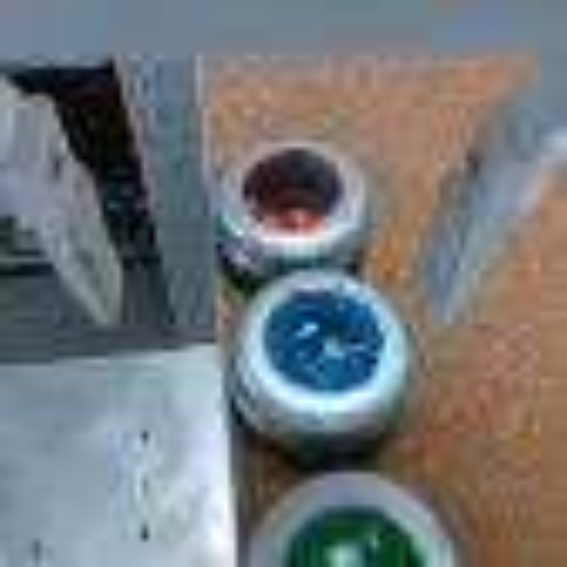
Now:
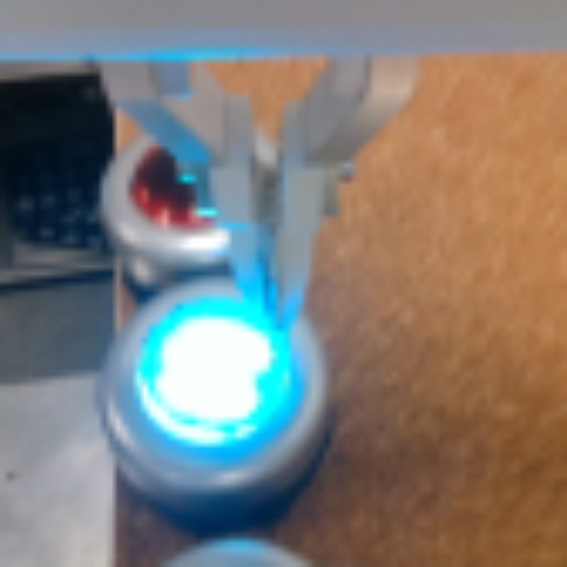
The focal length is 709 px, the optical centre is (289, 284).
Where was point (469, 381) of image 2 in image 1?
[514, 358]
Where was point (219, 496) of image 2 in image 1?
[332, 439]
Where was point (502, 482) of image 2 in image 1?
[544, 437]
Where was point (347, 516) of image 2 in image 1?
[421, 462]
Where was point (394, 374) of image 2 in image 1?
[453, 351]
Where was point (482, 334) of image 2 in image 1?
[524, 320]
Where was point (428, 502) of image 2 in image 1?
[485, 452]
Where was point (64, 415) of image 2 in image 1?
[93, 397]
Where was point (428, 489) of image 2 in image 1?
[485, 442]
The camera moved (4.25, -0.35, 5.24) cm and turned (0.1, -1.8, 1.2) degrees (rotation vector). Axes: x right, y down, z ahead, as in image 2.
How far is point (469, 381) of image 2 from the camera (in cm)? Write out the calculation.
In image 1: (514, 358)
Lens distortion: small
Corrected for the turn = (514, 358) rotated by (-0.1, 1.8, -1.2) degrees = (540, 355)
Shift in x = 540 - 469 = 71 px
Pixels from centre = 540 - 289 = 251 px
Depth = (focal length * move right - pixels from centre * move ahead) / shift = (709 * 4.25 - 251 * 5.24) / 71 = (3013.25 - 1315.24) / 71 = 1698.01 / 71 = 23.9 cm
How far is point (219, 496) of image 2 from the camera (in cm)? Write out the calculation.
In image 1: (332, 439)
Lens distortion: small
Corrected for the turn = (332, 439) rotated by (-0.1, 1.8, -1.2) degrees = (358, 440)
Shift in x = 358 - 219 = 139 px
Pixels from centre = 358 - 289 = 69 px
Depth = (focal length * move right - pixels from centre * move ahead) / shift = (709 * 4.25 - 69 * 5.24) / 139 = (3013.25 - 361.56) / 139 = 2651.69 / 139 = 19.1 cm
